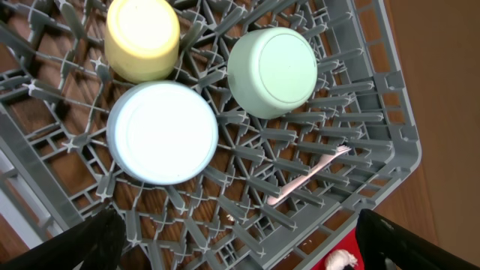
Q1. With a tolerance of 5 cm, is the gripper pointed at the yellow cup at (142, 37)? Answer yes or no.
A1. No

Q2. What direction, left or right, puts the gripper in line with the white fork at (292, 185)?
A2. Right

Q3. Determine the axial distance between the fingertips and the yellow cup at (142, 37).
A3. 16.0 cm

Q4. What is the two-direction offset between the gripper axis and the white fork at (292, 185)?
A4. Right by 8.1 cm, down by 16.2 cm

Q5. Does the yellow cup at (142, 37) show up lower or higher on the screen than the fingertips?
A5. Higher

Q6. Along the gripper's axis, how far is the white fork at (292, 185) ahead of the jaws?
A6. 23.3 cm

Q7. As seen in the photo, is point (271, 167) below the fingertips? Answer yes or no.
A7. No

